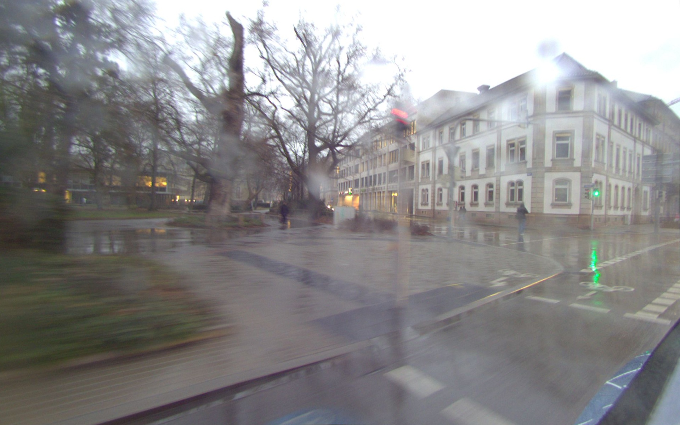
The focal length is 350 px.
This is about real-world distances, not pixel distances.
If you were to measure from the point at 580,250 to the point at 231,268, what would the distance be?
31.0 metres

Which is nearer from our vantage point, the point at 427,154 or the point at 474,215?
the point at 474,215

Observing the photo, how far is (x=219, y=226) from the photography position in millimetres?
19276

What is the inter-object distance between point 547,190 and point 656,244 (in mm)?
16166

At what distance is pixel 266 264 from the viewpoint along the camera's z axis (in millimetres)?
8296

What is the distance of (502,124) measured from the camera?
3454 cm

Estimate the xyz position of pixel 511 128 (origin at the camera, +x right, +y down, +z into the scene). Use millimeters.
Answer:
(16760, -7312, 33533)

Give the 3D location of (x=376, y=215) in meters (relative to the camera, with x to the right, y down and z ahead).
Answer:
(2.62, 0.44, 22.54)

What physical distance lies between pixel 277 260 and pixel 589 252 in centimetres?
2994

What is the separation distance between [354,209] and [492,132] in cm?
2106

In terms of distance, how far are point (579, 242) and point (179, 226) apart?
30.3 meters

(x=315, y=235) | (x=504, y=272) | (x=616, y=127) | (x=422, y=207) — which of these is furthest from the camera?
(x=422, y=207)

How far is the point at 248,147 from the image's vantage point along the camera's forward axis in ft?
62.3

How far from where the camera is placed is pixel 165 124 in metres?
17.8

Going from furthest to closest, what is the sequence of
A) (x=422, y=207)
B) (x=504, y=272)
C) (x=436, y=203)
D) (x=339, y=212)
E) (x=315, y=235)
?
(x=422, y=207)
(x=436, y=203)
(x=339, y=212)
(x=315, y=235)
(x=504, y=272)

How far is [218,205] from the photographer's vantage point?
75.6 ft

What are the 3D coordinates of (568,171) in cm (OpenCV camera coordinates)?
(1943, -295, 2930)

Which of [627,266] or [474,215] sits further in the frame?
[474,215]

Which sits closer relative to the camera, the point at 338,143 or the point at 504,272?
the point at 504,272

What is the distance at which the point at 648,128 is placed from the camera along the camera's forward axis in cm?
4028

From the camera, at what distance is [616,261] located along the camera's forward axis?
10.3 metres

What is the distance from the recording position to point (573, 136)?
29.3 metres

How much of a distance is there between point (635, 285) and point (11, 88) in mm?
11668
